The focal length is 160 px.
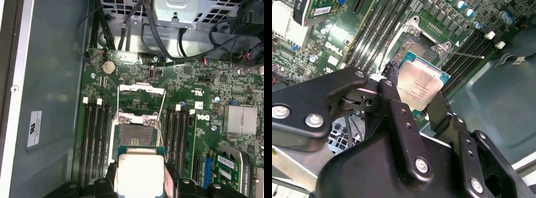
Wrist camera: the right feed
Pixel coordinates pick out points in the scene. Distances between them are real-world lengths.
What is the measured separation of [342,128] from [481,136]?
28.8 cm

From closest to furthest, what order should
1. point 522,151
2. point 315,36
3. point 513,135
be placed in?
point 522,151 → point 513,135 → point 315,36

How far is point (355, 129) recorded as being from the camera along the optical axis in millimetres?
336

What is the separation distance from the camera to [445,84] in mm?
254

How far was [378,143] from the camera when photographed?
72mm

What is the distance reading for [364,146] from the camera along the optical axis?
0.068m

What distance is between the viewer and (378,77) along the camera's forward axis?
12.5 cm

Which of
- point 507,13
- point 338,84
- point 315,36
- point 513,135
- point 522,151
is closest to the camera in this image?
point 338,84

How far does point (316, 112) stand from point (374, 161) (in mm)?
31

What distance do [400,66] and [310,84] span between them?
8.5 cm

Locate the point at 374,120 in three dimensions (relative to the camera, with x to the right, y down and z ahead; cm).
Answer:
(-1.8, 1.5, 10.3)

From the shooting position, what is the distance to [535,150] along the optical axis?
119 millimetres

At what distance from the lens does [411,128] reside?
80mm

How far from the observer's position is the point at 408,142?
7.1 centimetres

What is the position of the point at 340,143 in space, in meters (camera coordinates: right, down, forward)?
(-0.118, 0.086, 0.304)

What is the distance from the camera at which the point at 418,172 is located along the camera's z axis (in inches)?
2.35

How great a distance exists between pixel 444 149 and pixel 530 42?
184 millimetres

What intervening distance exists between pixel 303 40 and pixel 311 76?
5.9 cm

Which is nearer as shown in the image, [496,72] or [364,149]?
[364,149]

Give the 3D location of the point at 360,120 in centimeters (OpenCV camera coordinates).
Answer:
(-8.5, 4.5, 32.2)

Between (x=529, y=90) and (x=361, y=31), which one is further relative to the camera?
(x=361, y=31)

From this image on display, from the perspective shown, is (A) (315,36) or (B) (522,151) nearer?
(B) (522,151)

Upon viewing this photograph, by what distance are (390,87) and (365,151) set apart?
0.054m
